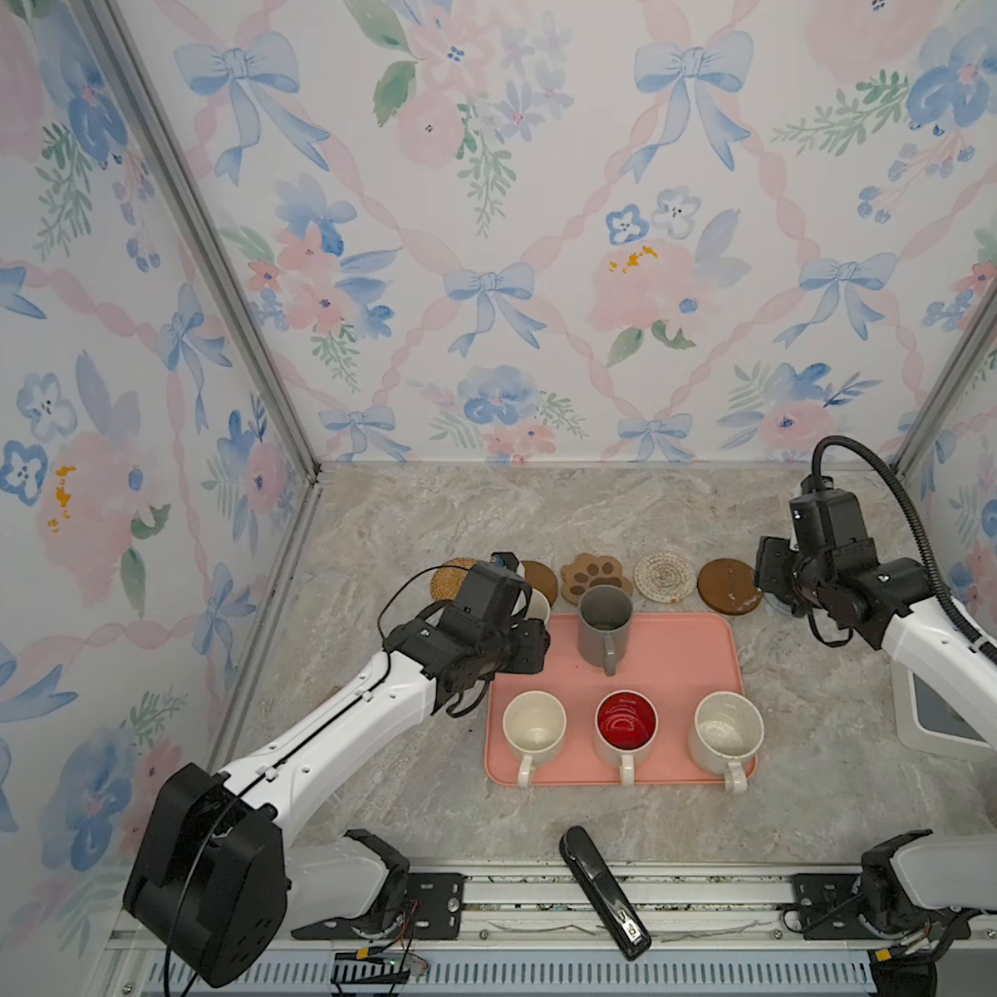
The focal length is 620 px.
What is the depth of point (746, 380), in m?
1.118
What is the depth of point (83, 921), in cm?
69.6
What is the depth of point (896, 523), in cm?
114.9
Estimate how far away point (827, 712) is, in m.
0.917
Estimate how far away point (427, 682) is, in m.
0.556
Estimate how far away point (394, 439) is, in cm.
122.0
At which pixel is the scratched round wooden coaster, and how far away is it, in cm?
(727, 585), 105.0 cm
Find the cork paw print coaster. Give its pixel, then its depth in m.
(579, 576), 1.063 m
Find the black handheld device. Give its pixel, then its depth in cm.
(601, 886), 73.0 cm
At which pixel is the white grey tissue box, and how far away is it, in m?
(917, 708), 0.859 m
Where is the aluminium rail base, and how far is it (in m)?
(437, 920), 0.742 m
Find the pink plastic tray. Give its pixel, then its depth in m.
(675, 661), 0.959 m
